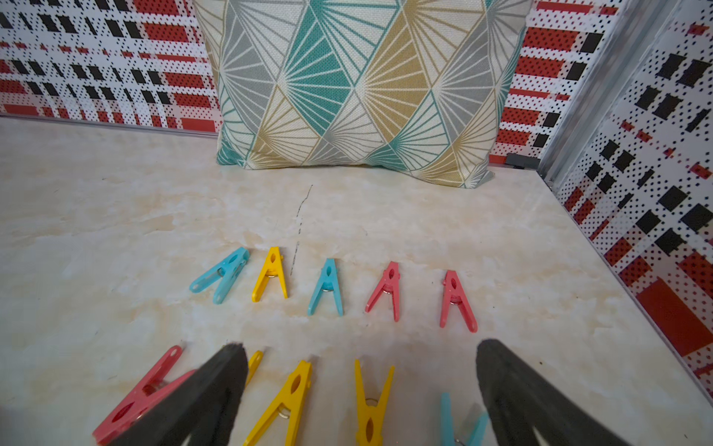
1. Which way to the red clothespin at x=149, y=392 from the tool tip, left or right?
Left
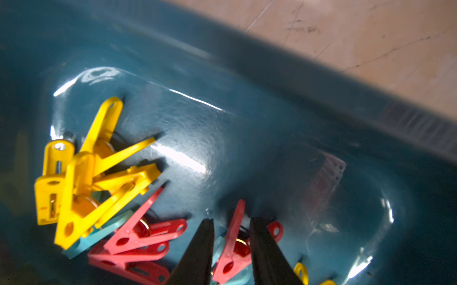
2. Which way to the yellow clothespin at x=59, y=149 from the tool tip, left or right?
Left
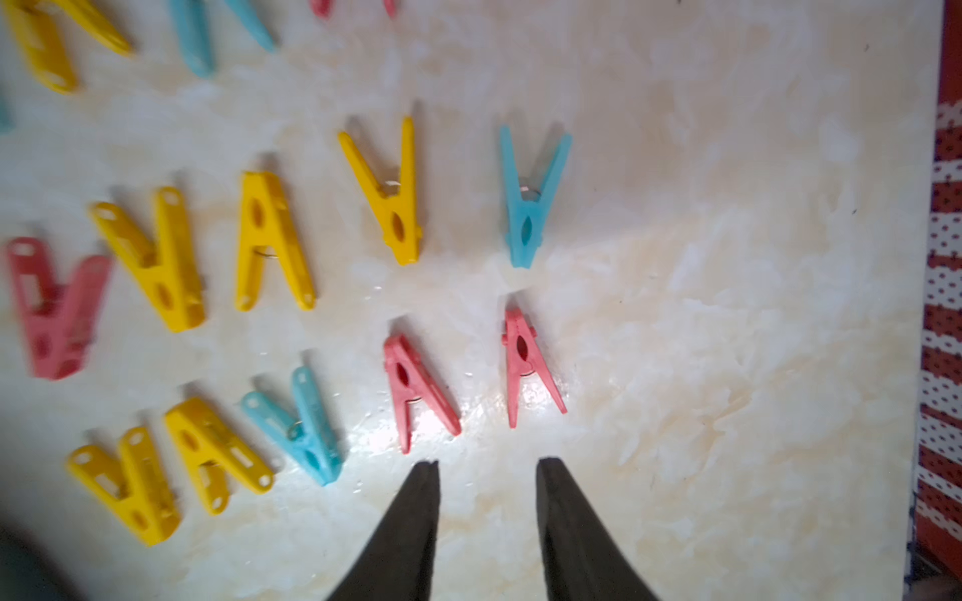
3. Which way to the red clothespin at x=412, y=382 from the tool tip, left or right?
Left
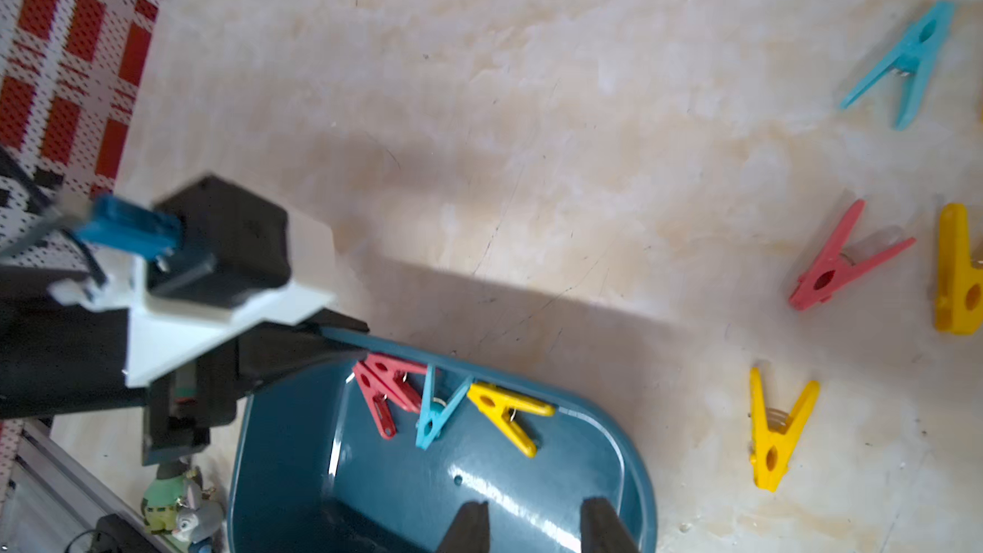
4. Which way to the yellow clothespin at x=969, y=284 from the tool tip, left or right?
Right
